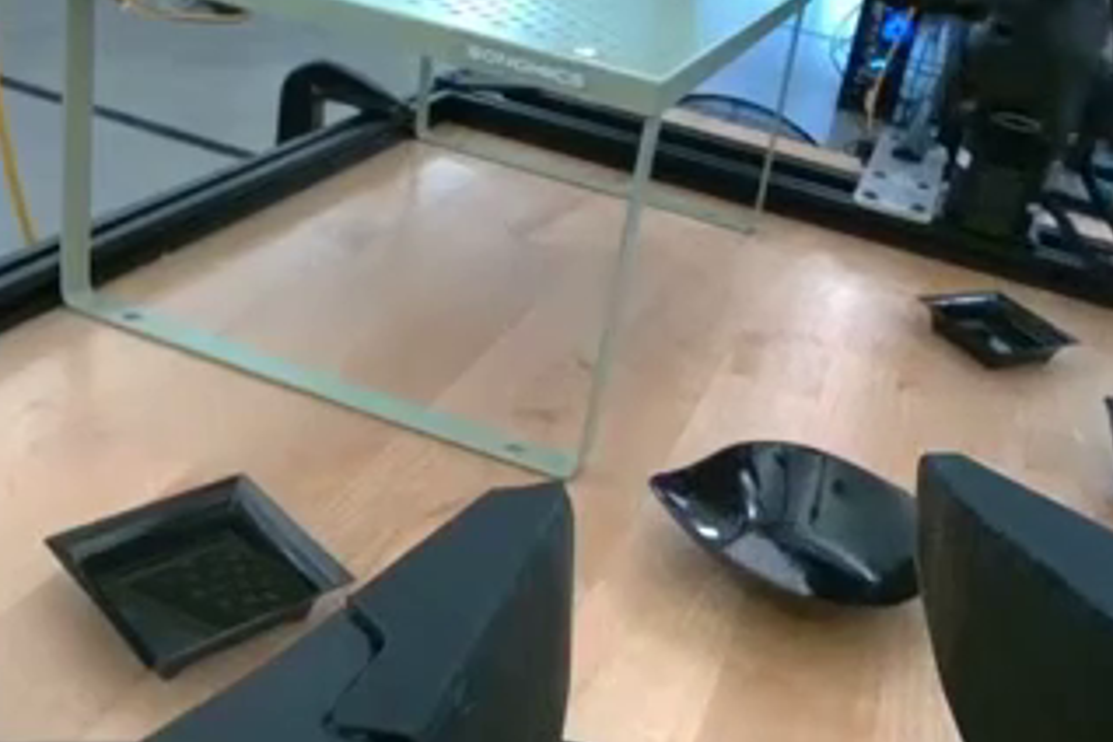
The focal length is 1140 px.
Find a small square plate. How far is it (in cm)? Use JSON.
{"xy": [204, 568], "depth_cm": 32.6}
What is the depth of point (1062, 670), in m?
0.076
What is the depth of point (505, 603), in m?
0.076
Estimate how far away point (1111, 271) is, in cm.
68.0
